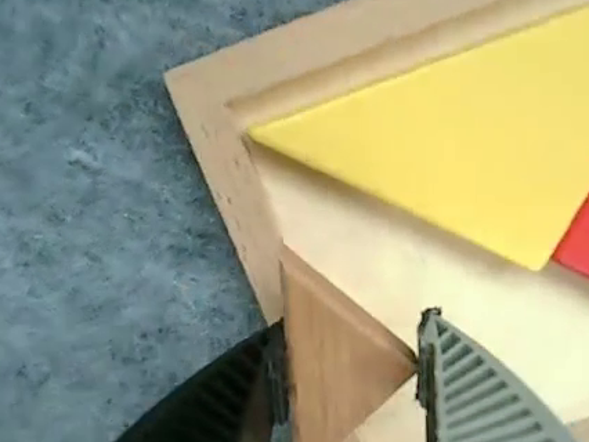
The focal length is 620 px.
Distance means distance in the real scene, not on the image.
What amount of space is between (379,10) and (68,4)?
0.061 metres

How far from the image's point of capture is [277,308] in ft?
0.448

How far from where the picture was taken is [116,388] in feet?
0.495

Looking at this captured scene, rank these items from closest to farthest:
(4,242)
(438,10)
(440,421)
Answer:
(440,421)
(438,10)
(4,242)

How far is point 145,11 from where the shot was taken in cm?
12.9

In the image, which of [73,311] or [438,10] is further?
[73,311]

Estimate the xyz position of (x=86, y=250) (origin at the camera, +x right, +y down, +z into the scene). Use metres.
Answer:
(-0.046, 0.007, 0.142)

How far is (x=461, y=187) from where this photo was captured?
0.127m

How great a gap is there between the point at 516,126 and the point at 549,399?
69 millimetres

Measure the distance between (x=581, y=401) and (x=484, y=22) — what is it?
0.300 feet

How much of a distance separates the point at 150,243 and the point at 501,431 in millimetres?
86

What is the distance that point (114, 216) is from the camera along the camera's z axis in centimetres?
14.0

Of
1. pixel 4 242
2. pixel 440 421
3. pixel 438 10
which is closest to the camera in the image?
pixel 440 421

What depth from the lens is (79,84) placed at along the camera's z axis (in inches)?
5.23

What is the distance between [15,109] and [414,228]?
0.088 metres

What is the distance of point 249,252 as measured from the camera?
13.3 cm

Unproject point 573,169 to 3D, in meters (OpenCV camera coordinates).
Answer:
(0.057, -0.011, 0.126)

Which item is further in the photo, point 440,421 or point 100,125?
point 100,125

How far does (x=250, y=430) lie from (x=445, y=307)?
0.059m

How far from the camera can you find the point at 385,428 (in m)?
0.148

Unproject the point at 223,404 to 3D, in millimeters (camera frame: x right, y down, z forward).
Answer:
(-12, 31, 104)

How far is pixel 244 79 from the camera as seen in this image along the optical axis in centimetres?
12.3
